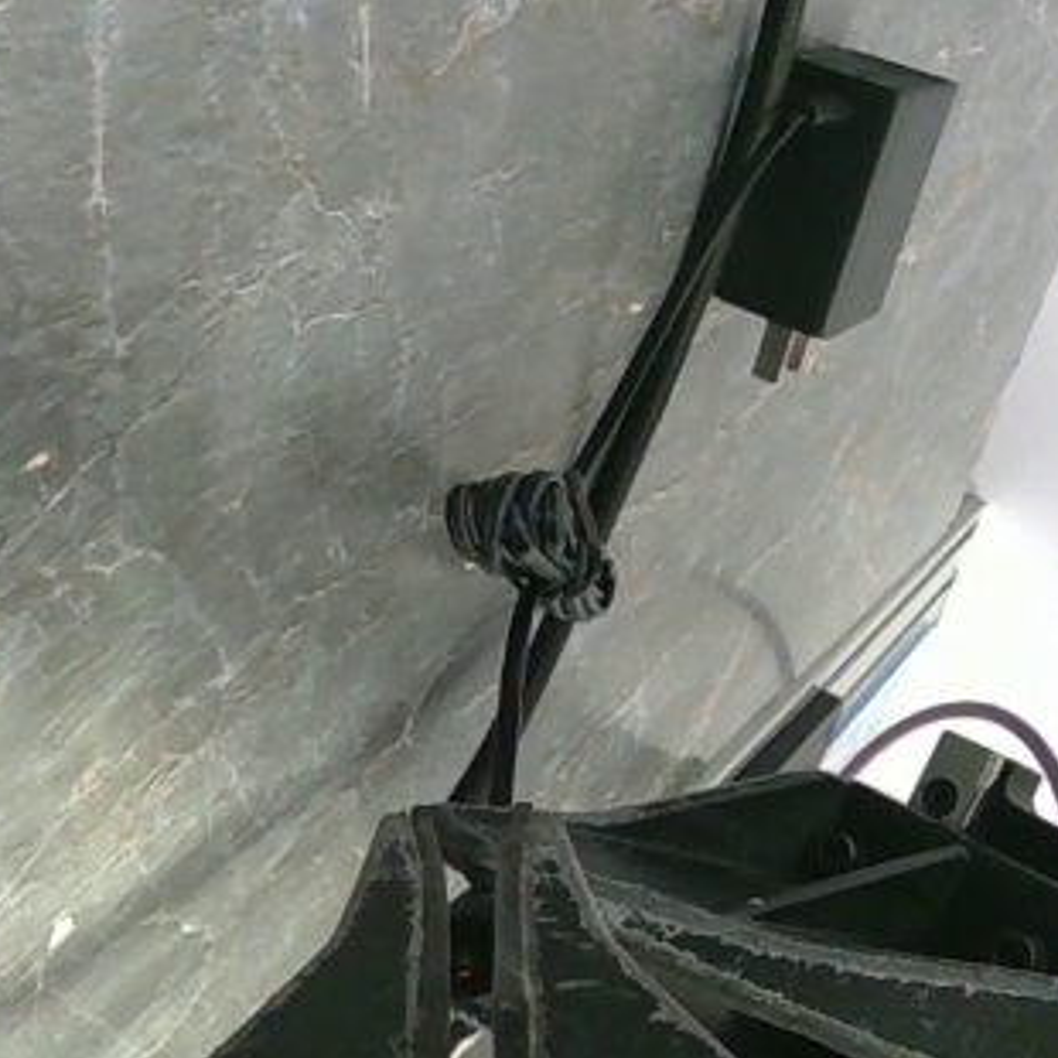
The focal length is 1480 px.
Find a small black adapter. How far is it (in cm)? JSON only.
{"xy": [831, 206], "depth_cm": 27.5}
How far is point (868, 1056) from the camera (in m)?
0.165
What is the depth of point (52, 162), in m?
0.139
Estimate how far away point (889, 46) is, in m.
0.322
